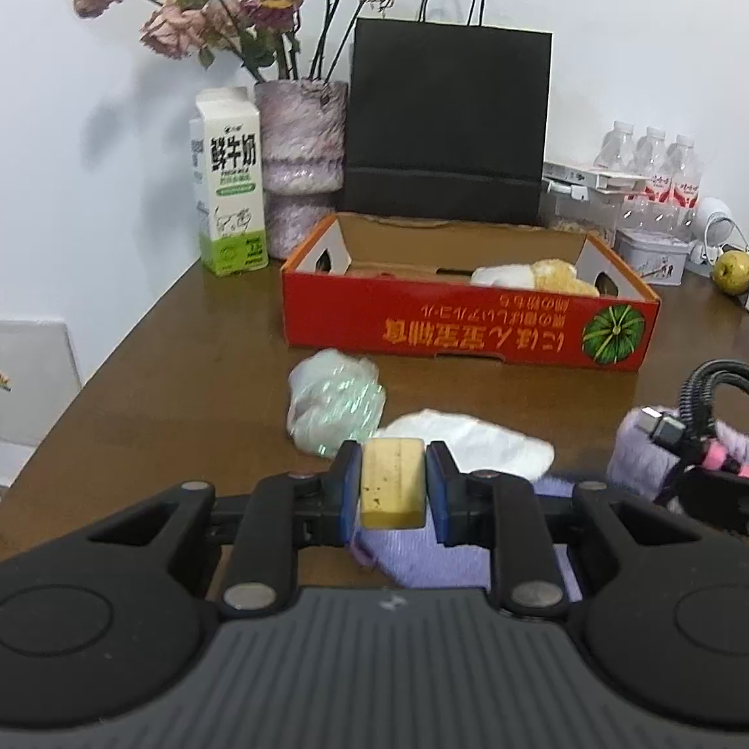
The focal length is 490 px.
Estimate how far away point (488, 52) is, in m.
0.531
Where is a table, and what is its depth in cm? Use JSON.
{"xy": [169, 395], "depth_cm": 35.2}
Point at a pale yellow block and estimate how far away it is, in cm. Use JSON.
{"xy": [392, 490], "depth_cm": 12.8}
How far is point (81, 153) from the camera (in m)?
0.657
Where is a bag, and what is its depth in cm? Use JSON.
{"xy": [448, 123], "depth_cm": 57.3}
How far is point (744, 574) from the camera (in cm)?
5.3
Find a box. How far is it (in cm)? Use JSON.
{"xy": [464, 320], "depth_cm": 40.0}
